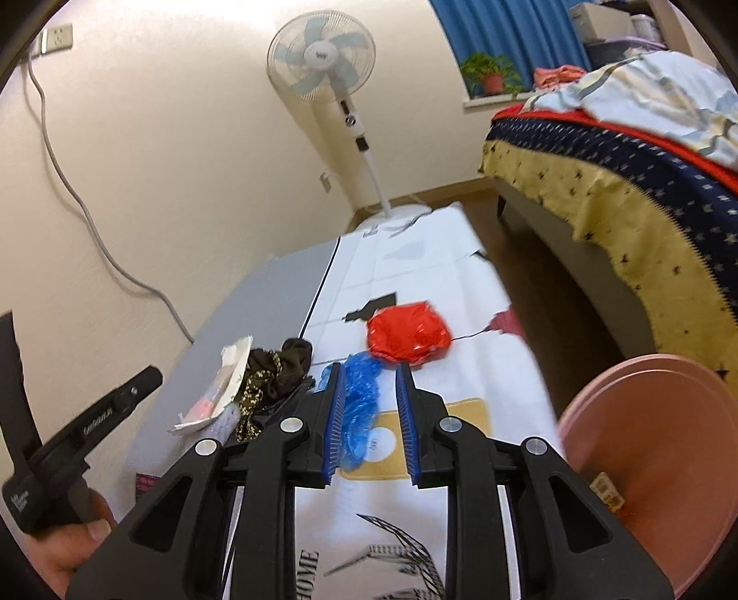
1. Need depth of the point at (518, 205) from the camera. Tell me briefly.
About 755 millimeters.
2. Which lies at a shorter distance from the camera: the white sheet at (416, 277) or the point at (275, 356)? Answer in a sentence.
The point at (275, 356) is closest.
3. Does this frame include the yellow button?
No.
